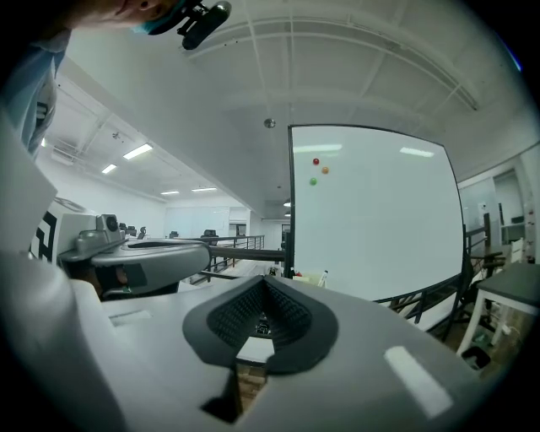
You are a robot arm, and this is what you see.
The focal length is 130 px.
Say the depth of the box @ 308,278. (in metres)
Approximately 0.451 m.

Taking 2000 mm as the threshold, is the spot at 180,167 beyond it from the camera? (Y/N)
Y.

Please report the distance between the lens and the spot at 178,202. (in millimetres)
Approximately 4756 mm.

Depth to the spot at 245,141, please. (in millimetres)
Approximately 2877 mm.

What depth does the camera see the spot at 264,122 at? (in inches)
Approximately 69.1 in.

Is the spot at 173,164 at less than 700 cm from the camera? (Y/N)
Y.

